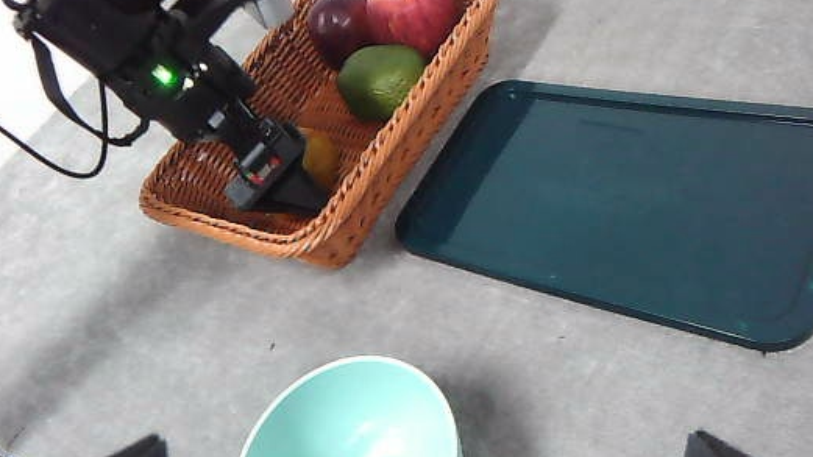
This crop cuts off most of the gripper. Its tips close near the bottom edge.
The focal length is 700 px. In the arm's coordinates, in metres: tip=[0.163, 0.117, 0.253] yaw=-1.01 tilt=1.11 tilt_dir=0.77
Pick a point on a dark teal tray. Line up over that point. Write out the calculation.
Dark teal tray: pixel (648, 201)
Spot straight below the gripper: below the picture
Gap right in the picture ≈ 0.053 m
Gap up in the picture ≈ 0.258 m
Picture right, in the arm's axes = (cos(yaw), sin(yaw)) = (cos(-1.01), sin(-1.01)) = (0.532, -0.847)
Picture up, in the arm's axes = (-sin(yaw), cos(yaw)) = (0.847, 0.532)
Move = gap right × picture right + gap up × picture up = 0.053 × (0.532, -0.847) + 0.258 × (0.847, 0.532) = (0.247, 0.092) m
Target = tip + move = (0.163, 0.117) + (0.247, 0.092) = (0.410, 0.209) m
Length of the move = √(0.247² + 0.092²) = 0.264 m
Lined up before the move (within 0.02 m)? 0.264 ≥ 0.02, so no
